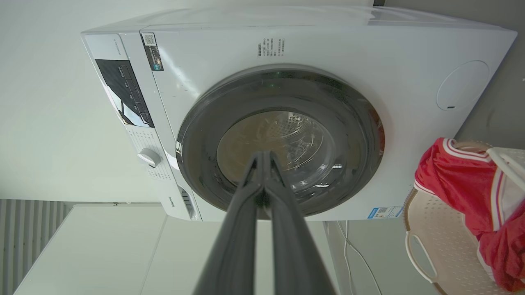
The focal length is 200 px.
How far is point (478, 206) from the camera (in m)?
0.375
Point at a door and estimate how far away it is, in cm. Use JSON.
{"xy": [361, 135], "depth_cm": 44.0}
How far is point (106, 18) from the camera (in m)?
0.892
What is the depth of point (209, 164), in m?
0.515
